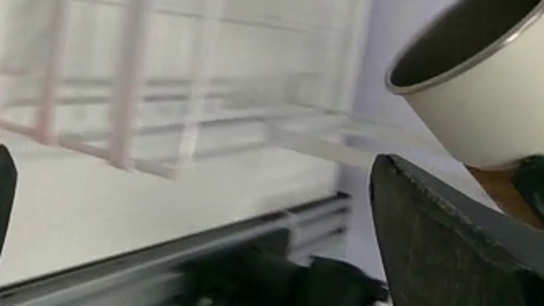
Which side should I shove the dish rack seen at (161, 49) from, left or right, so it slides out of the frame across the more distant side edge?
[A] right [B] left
B
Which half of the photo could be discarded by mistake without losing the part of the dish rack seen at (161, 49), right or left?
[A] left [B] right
B
